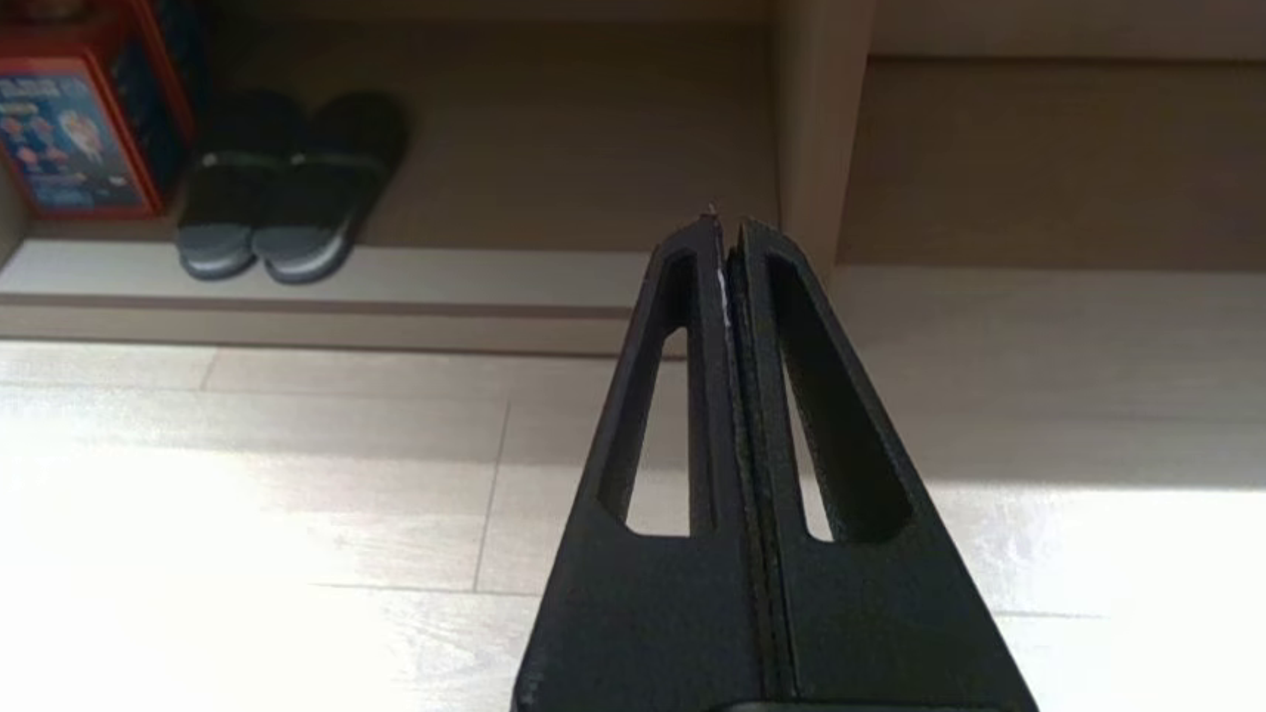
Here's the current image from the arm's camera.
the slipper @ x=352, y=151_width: 9.8 centimetres.
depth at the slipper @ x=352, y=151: 102.2 centimetres.
